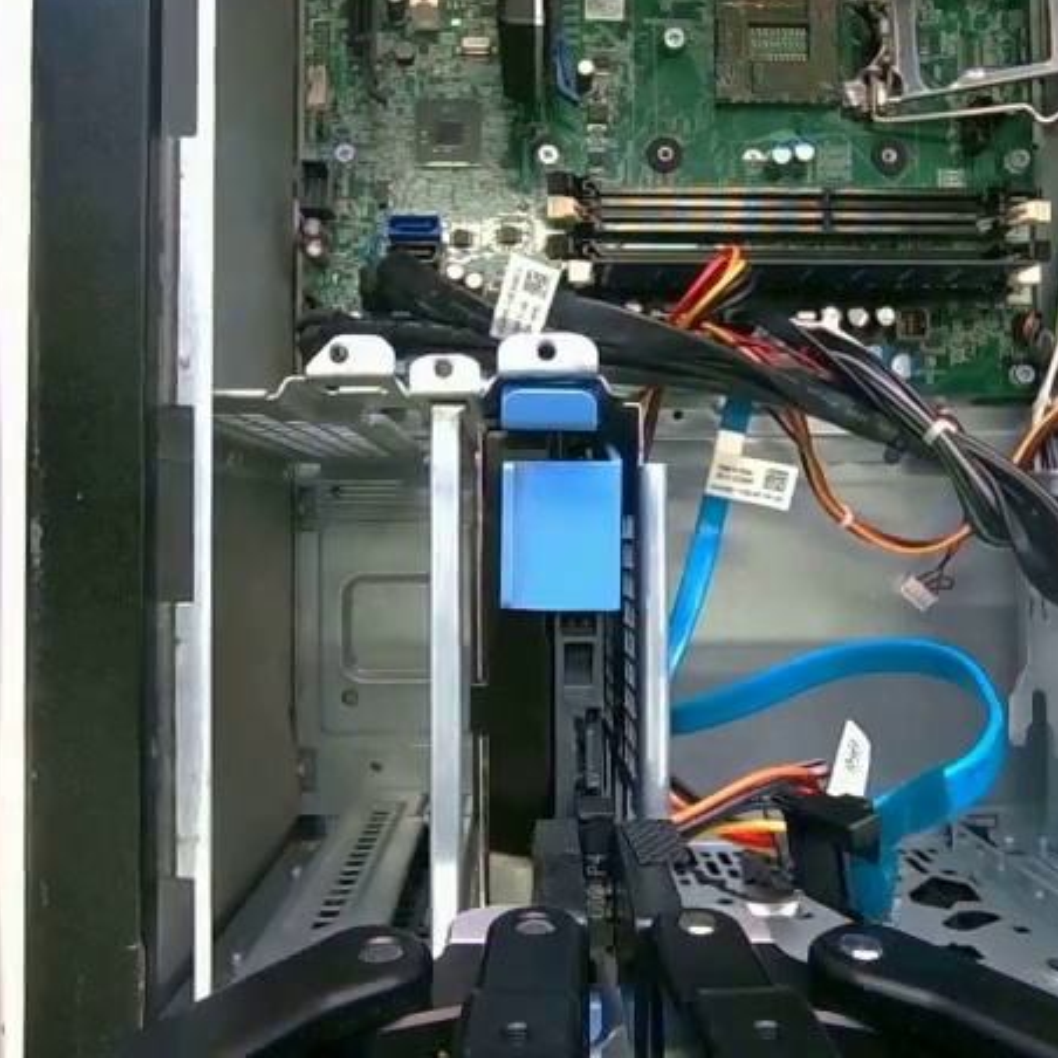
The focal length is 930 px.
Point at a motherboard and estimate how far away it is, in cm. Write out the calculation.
Position in the image: (616, 108)
Edges: (298, 167), (1033, 167)
Size in the image = 1033 - 298 = 735 px
Actual size ≈ 24.2 cm
Distance = focal length × actual size / size in the image = 930 × 24.2 / 735 = 30.6 cm
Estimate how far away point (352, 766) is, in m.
0.313
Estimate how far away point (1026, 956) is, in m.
0.230
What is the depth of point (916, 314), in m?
0.302
